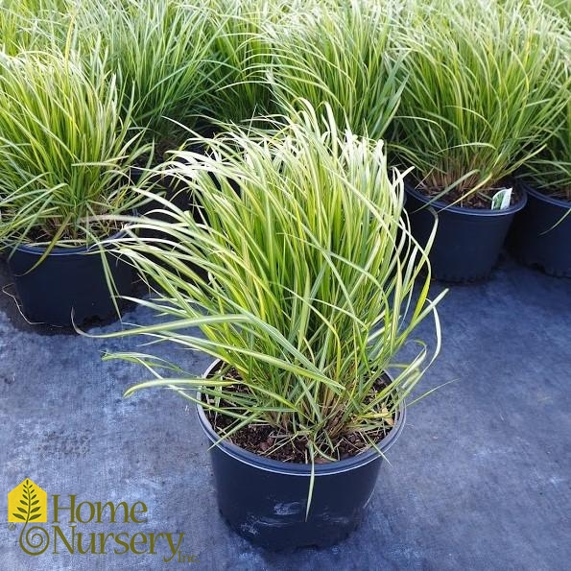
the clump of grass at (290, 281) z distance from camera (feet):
4.3
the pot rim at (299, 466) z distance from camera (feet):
4.3
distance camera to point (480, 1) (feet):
6.4
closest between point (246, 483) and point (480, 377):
point (246, 483)
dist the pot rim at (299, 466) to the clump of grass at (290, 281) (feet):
0.8
